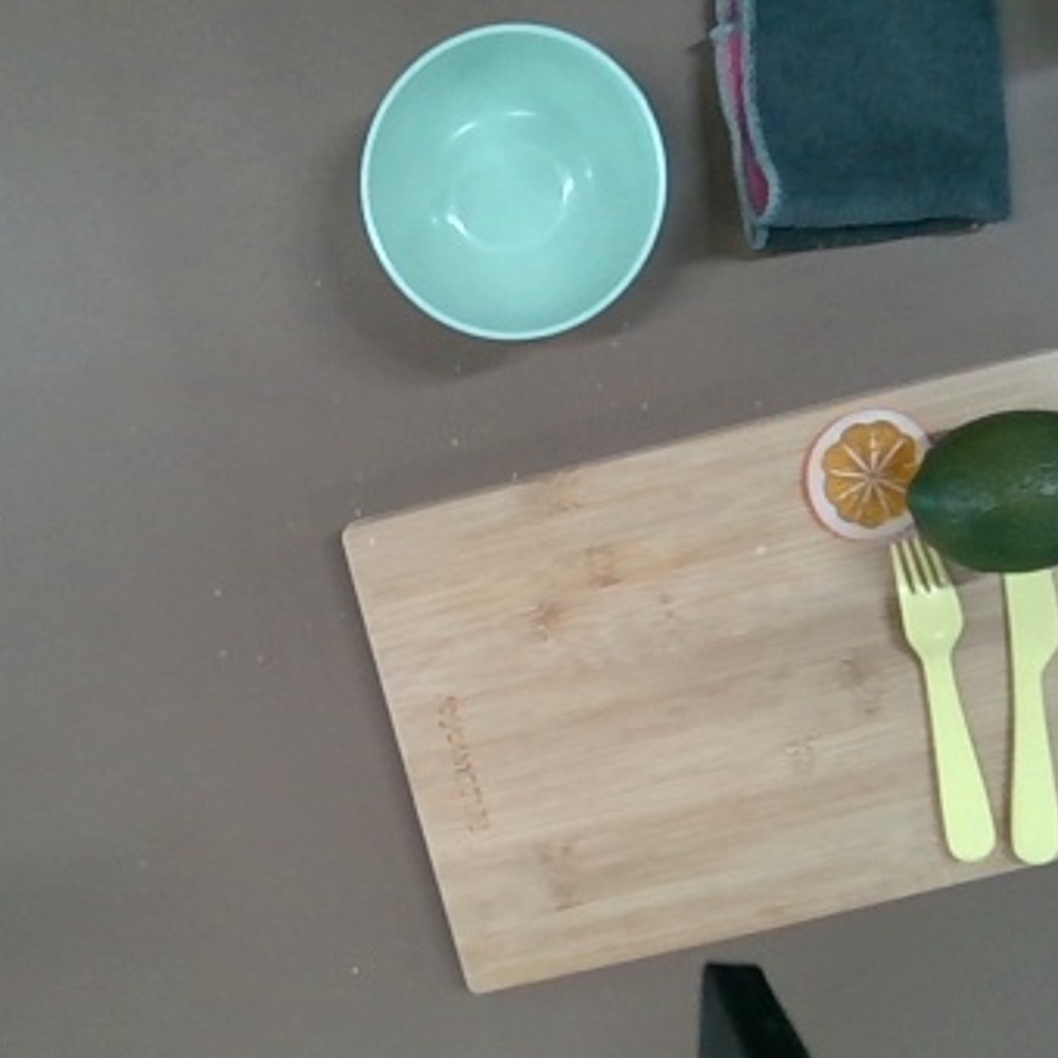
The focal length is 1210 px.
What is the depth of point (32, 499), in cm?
55.5
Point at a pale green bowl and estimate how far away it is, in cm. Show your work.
Pixel: (514, 150)
Opposite edges: (513, 26), (513, 337)
Size in pixels = 337 − 26 = 311 px
Real size ≈ 12.0 cm
Distance from the camera = focal length × real size / size in pixels = 1210 × 12.0 / 311 = 46.7 cm
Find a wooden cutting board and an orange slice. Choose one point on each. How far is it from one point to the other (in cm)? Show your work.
Wooden cutting board: at (655, 679), depth ≈ 55.2 cm
Orange slice: at (860, 462), depth ≈ 52.7 cm
Gap in the image plane ≈ 13.0 cm
Depth gap = 55.2 − 52.7 = 2.5 cm
Straight-line distance = √(gap in the image plane² + depth gap²) = √(13.0² + 2.5²) = 13.2 cm
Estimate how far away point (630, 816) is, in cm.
56.5
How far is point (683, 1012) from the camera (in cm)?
59.9
